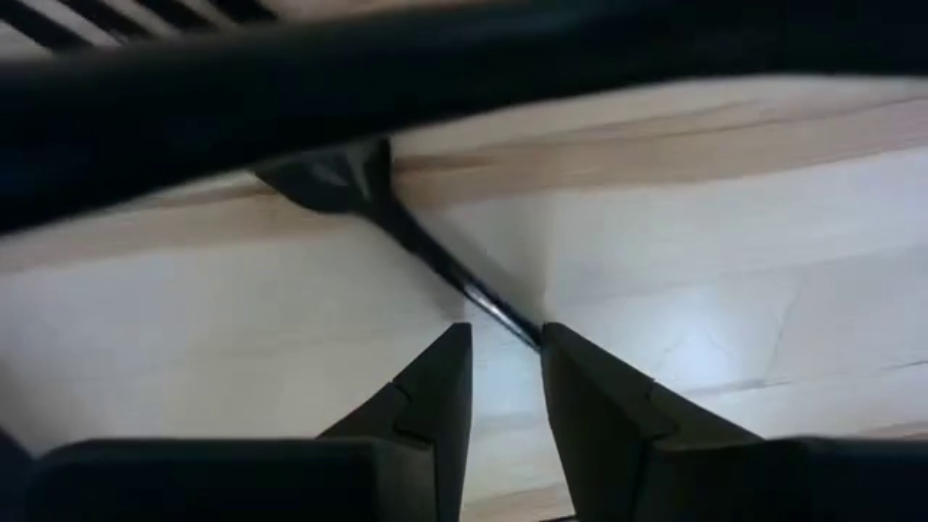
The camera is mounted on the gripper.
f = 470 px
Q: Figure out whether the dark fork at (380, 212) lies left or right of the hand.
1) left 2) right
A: 1
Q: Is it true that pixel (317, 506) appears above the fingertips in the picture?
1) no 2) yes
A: 1
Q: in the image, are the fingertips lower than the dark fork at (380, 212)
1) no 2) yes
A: 2
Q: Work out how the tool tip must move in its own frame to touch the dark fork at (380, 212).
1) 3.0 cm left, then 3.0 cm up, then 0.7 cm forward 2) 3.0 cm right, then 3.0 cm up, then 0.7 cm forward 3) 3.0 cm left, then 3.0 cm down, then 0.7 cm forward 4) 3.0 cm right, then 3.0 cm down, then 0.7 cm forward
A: 1
